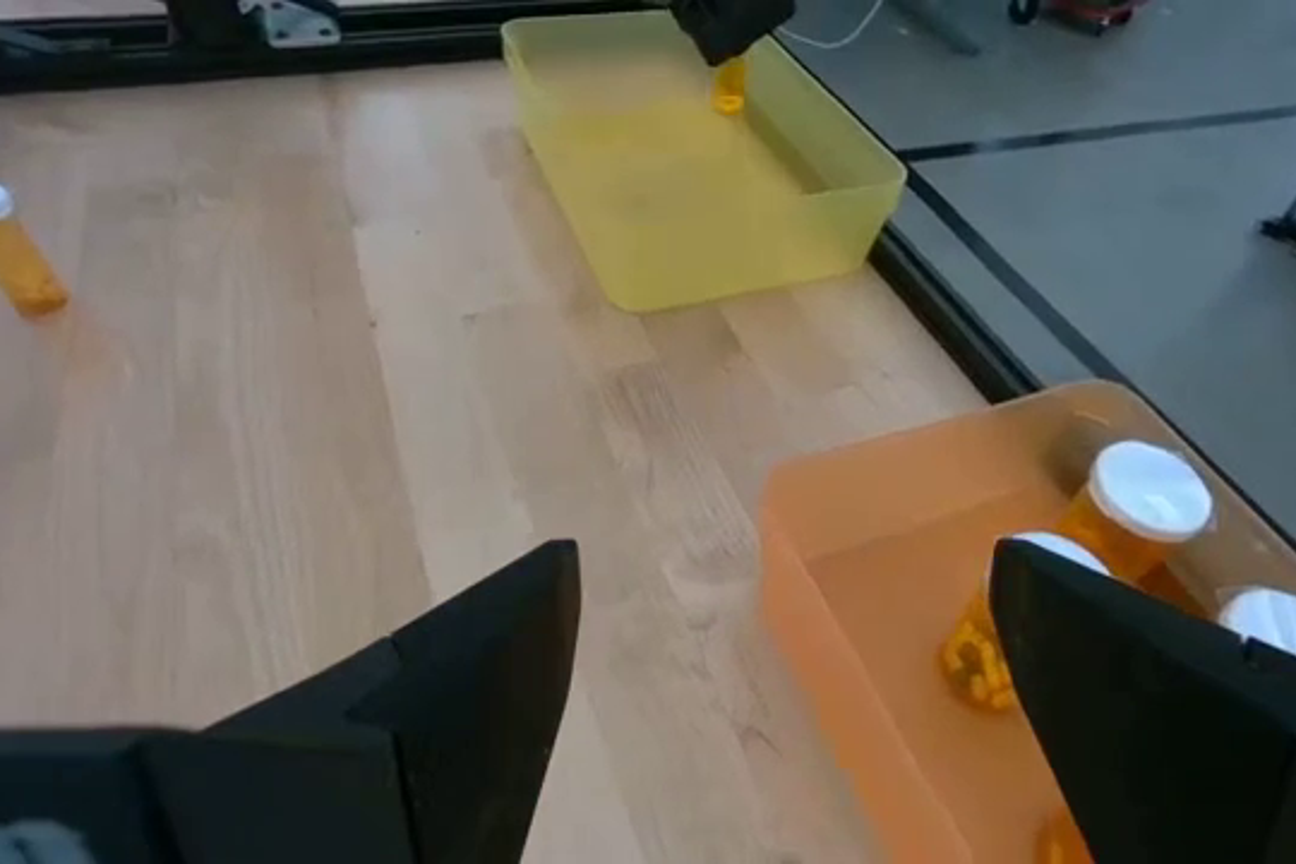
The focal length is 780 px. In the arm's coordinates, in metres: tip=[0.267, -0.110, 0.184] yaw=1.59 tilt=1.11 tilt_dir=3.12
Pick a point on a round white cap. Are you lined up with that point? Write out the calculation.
Round white cap: pixel (1268, 615)
Spot straight below the gripper: below the picture
Error right in the picture: about 0.196 m
Error up in the picture: about 0.077 m
Picture right, in the arm's axes = (cos(yaw), sin(yaw)) = (cos(1.59), sin(1.59)) = (-0.019, 1.000)
Picture up, in the arm's axes = (-sin(yaw), cos(yaw)) = (-1.000, -0.019)
Move = error right * picture right + error up * picture up = 0.196 * (-0.019, 1.000) + 0.077 * (-1.000, -0.019) = (-0.081, 0.195) m
Target = tip + move = (0.267, -0.110) + (-0.081, 0.195) = (0.186, 0.085) m
Length of the move = sqrt((-0.081)^2 + 0.195^2) = 0.211 m
Lined up (within 0.02 m)? 0.211 >= 0.02, so no
